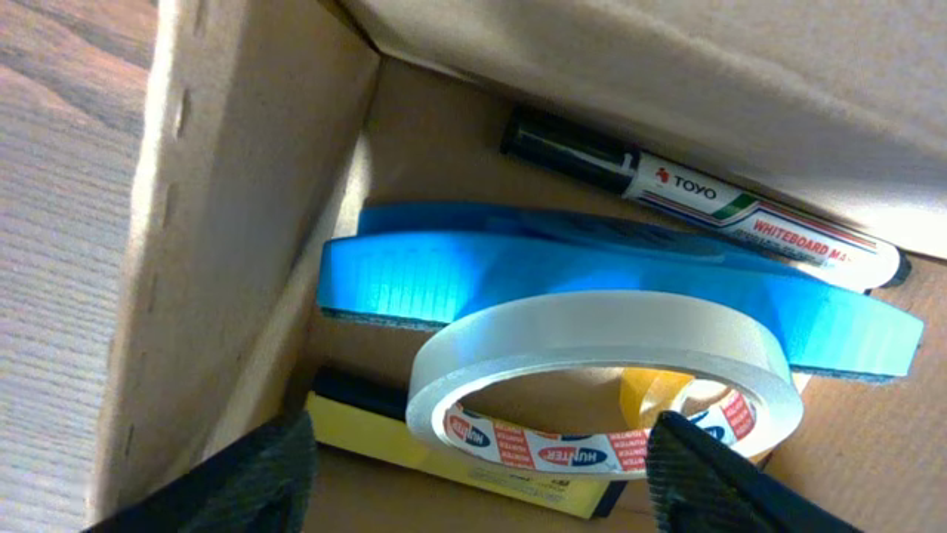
The alignment correction needed for the box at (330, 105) in the tool frame is 3.0 centimetres left and 5.8 centimetres up.
The box sits 10.0 centimetres from the camera.
